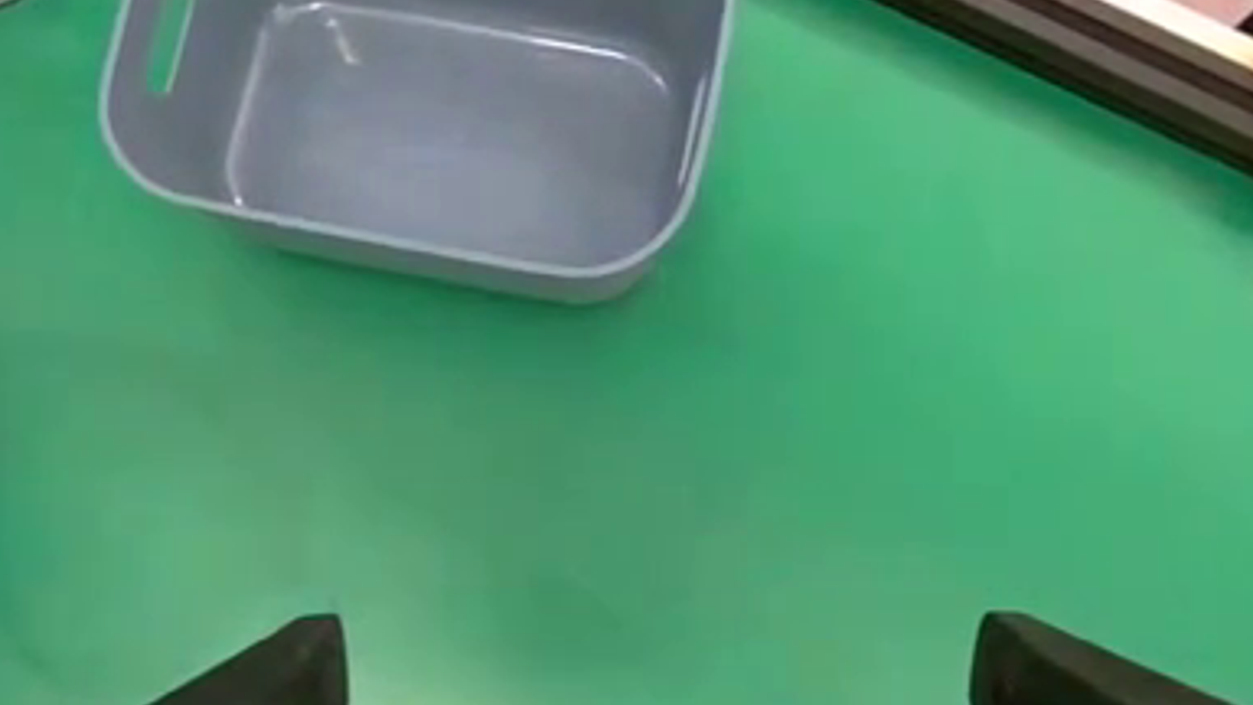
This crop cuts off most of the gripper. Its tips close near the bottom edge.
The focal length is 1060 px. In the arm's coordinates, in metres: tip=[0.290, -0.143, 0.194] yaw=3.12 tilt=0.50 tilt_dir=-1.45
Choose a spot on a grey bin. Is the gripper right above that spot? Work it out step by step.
Grey bin: at (412, 89)
Where the gripper would land: (679, 648)
Offset right in the image ≈ -0.081 m
Offset up in the image ≈ 0.172 m
Image right, in the arm's axes = (cos(yaw), sin(yaw)) = (cos(3.12), sin(3.12)) = (-1.000, 0.022)
Image up, in the arm's axes = (-sin(yaw), cos(yaw)) = (-0.022, -1.000)
Move = offset right * image right + offset up * image up = -0.081 * (-1.000, 0.022) + 0.172 * (-0.022, -1.000) = (0.077, -0.174) m
Target = tip + move = (0.290, -0.143) + (0.077, -0.174) = (0.367, -0.317) m
Distance to move = sqrt(0.077^2 + (-0.174)^2) = 0.190 m
Lined up (within 0.02 m)? 0.190 >= 0.02, so no
